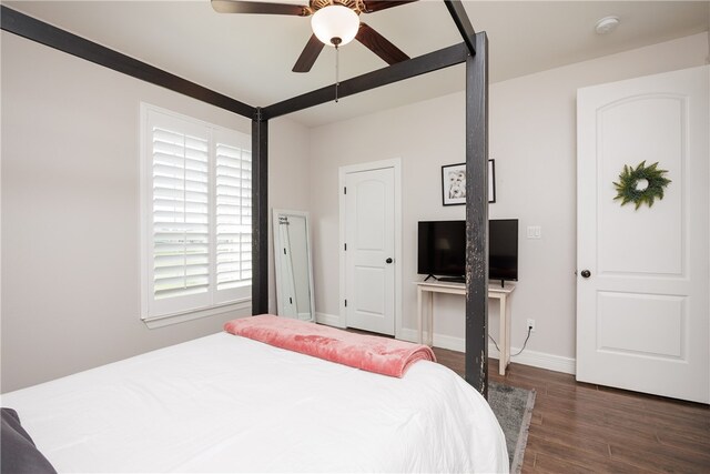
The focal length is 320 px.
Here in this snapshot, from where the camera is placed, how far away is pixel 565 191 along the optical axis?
2.89 meters

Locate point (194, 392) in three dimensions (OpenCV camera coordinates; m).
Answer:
(-0.55, 0.54, 1.12)

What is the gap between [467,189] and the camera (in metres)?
1.39

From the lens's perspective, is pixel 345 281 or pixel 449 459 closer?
pixel 449 459

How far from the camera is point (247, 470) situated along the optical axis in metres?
0.73

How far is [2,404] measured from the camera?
40.7 inches

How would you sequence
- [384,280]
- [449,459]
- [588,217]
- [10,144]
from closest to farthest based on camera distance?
[449,459] < [10,144] < [588,217] < [384,280]

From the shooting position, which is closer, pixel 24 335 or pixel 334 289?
pixel 24 335

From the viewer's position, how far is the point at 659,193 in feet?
7.93

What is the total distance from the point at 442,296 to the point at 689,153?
227cm

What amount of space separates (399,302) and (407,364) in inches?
100

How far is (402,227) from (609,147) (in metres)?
2.00

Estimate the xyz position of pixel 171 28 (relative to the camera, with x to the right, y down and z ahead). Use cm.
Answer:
(-132, -150, 234)

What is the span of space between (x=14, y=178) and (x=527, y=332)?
13.8 feet

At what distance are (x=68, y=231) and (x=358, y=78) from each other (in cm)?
235

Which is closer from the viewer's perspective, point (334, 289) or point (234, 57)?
point (234, 57)

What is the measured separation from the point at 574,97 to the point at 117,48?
383 centimetres

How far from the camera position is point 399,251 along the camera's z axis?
12.4 feet

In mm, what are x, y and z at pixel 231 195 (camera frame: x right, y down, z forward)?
(-1309, -434, 3430)

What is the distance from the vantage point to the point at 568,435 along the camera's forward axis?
1994mm

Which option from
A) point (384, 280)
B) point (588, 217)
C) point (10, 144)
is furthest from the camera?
point (384, 280)

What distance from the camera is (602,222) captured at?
261 centimetres

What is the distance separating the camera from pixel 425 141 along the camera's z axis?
3.64 m
